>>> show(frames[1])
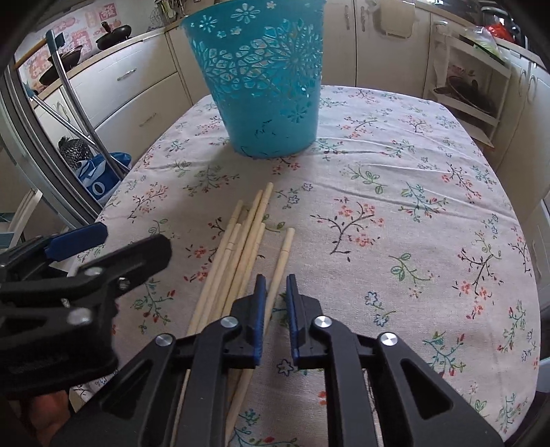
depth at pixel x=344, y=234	14.7 centimeters.
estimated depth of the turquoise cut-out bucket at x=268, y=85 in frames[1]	14.1 centimeters.
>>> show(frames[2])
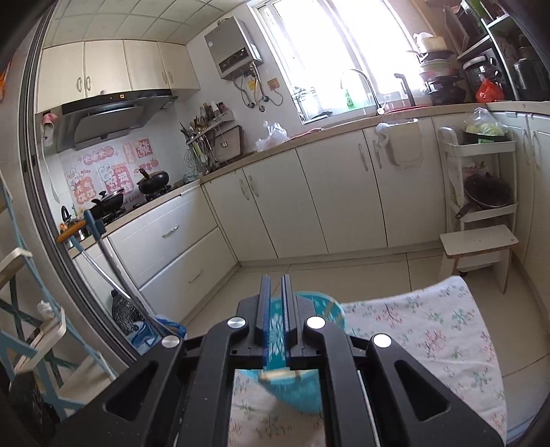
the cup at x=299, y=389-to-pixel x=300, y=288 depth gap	105.5 centimeters.
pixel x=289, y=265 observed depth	150.3 centimeters.
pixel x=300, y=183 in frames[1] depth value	18.3 centimeters.
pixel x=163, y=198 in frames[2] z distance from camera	116.3 centimeters.
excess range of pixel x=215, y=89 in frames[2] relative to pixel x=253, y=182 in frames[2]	28.8 centimeters.
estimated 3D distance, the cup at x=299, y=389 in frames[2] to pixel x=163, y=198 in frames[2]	128.2 centimeters.
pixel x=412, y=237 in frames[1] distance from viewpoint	13.6 centimeters.
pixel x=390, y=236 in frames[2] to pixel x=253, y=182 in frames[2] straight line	88.8 centimeters.
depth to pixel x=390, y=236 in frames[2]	107.5 centimeters.
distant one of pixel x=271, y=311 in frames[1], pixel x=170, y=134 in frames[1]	Pixel x=170, y=134 in frames[1].
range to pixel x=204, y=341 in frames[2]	6.7 centimeters.
